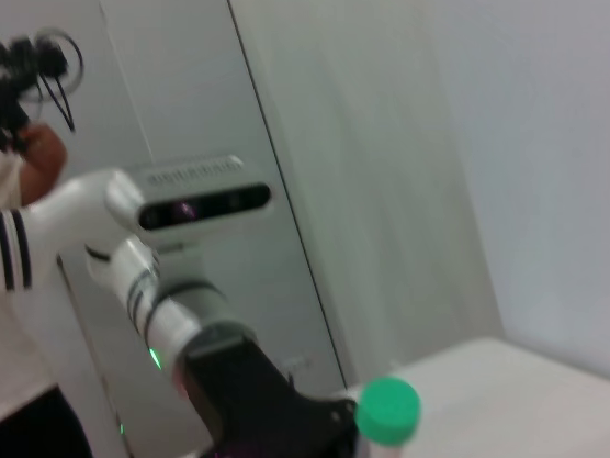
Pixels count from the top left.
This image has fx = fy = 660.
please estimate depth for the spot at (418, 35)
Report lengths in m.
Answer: ~0.952 m.
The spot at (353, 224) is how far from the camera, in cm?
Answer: ~147.3 cm.
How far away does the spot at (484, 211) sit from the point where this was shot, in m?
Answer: ~0.853 m.
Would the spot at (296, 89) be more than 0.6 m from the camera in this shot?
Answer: Yes.
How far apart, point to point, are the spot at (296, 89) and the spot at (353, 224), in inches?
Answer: ~13.3 in.
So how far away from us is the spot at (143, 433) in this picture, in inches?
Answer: ~78.2 in.
